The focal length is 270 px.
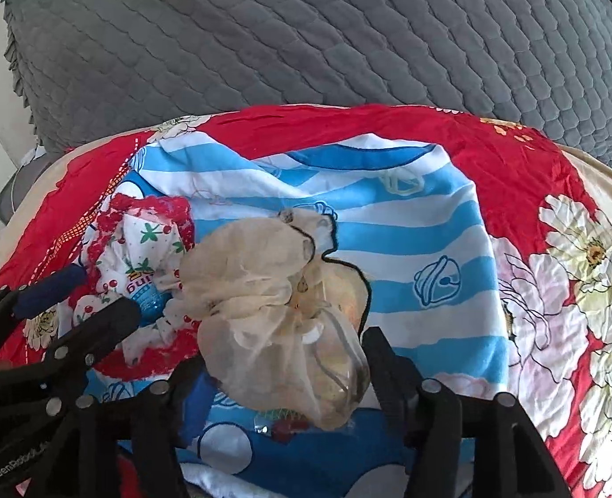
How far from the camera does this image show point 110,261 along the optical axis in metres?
0.140

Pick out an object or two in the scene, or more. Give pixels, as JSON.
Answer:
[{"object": "grey quilted backrest", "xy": [344, 28]}, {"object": "red floral sheet", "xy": [566, 237]}]

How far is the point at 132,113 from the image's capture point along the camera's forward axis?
396mm

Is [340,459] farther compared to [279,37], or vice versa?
[279,37]

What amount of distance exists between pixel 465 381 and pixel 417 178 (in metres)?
0.123

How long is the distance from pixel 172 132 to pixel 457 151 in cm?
36.3

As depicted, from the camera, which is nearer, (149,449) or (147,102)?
(149,449)

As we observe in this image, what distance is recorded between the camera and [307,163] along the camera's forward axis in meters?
0.181

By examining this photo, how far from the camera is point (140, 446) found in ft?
0.151

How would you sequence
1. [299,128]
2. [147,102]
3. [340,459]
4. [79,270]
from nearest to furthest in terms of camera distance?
[340,459] < [79,270] < [299,128] < [147,102]

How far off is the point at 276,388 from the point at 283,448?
6.4cm

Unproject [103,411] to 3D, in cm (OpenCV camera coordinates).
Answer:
(-6.5, 5.2, 5.8)

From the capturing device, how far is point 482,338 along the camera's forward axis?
10.3 cm

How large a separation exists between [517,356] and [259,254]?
0.174m

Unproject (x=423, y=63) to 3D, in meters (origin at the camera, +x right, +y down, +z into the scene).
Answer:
(0.181, -0.286, 0.318)

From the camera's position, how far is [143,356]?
12.6cm

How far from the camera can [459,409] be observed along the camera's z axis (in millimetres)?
60

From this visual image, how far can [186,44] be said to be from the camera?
1.028 feet
